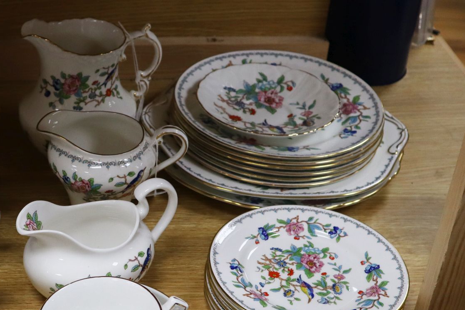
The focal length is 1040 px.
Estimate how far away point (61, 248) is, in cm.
83.9
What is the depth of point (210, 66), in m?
1.06
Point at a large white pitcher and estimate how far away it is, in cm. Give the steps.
Position in the image: (82, 69)
Endpoints: (21, 101), (157, 38)
Span in the image = sqrt((157 - 21)^2 + (101 - 38)^2) = 150 px
Physical span ≈ 13.9 cm
Depth = focal length * physical span / span in the image = 1040 * 13.9 / 150 = 96.4 cm
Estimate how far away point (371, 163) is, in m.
0.98
